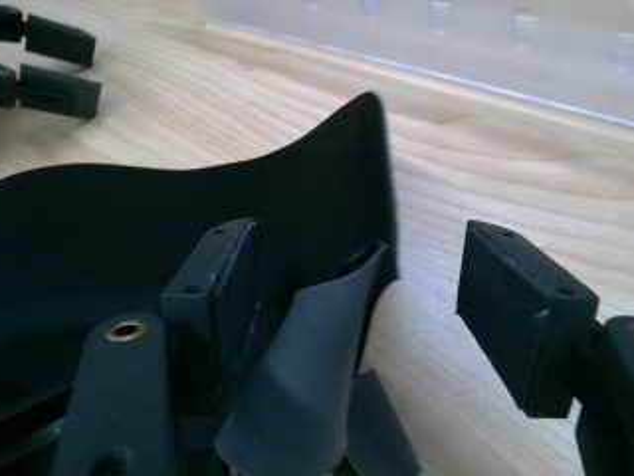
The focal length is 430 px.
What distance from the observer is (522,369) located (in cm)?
7.9

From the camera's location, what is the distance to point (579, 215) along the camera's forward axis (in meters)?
0.165

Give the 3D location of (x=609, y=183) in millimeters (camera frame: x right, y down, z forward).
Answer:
(118, -22, 170)

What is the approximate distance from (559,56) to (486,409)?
148 millimetres

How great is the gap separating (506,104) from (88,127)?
242mm

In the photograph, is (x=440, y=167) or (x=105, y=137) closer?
(x=440, y=167)

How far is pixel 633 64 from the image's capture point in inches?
6.55

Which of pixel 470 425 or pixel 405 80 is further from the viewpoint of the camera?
pixel 405 80

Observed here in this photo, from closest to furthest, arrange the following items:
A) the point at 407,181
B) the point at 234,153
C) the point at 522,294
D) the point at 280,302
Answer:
the point at 522,294, the point at 280,302, the point at 407,181, the point at 234,153

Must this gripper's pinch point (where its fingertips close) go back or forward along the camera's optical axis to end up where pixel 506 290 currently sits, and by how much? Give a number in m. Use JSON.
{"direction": "back", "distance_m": 0.028}

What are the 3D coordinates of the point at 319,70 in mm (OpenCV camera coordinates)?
(2, -98, 252)

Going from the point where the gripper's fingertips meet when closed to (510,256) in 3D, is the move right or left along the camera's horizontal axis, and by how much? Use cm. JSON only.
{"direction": "right", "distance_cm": 2.8}

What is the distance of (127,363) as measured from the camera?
0.061 m

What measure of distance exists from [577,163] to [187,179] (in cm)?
17.9

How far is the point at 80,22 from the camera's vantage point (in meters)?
0.357

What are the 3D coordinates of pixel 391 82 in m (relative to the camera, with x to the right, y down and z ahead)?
(0.041, -0.085, 0.233)

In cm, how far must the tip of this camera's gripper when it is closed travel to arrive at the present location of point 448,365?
5.9

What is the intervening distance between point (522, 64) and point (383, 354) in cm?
14.5

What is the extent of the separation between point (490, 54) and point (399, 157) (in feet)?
0.213

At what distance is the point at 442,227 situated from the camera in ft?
0.574

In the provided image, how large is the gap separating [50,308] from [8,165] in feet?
0.422

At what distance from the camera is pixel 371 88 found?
23.4 centimetres

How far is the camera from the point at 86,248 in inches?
7.89

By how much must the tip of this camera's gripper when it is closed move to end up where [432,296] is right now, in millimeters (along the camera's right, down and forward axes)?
(32, 15, 47)

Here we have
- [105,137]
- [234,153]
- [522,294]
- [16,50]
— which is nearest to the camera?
[522,294]

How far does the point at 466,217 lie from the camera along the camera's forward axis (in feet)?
0.575

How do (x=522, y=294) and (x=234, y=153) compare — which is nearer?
(x=522, y=294)
